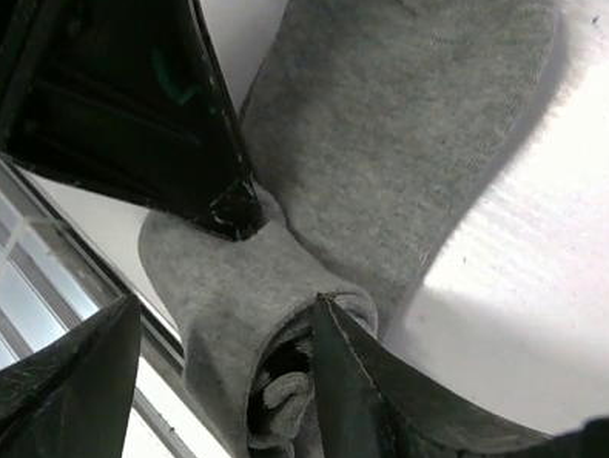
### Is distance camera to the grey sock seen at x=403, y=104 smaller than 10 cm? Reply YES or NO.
NO

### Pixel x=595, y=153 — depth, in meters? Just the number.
0.17

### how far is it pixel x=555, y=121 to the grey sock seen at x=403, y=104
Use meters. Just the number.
0.04

